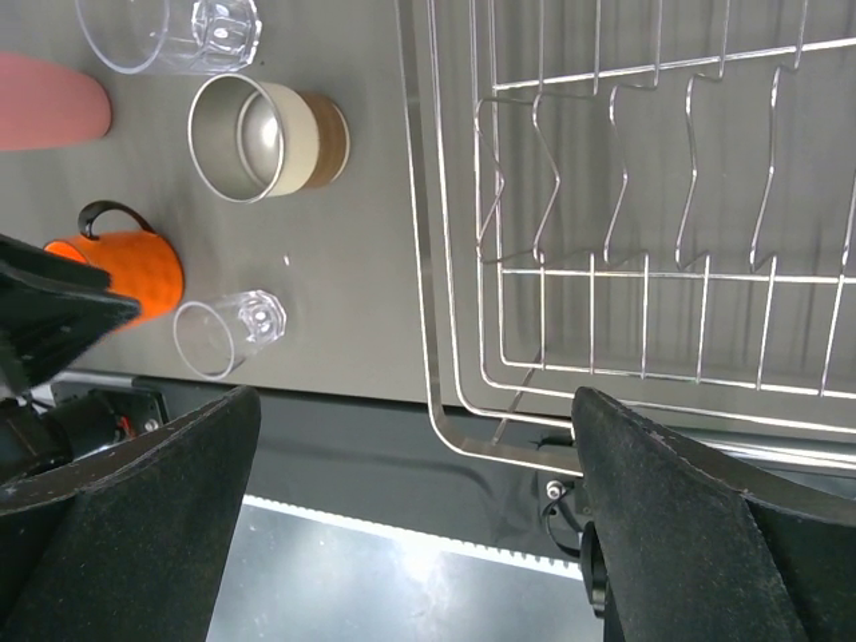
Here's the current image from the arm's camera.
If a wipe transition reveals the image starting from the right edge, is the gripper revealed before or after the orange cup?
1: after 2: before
2
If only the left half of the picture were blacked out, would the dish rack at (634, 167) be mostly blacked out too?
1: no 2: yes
1
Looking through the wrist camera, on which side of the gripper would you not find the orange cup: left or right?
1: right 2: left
1
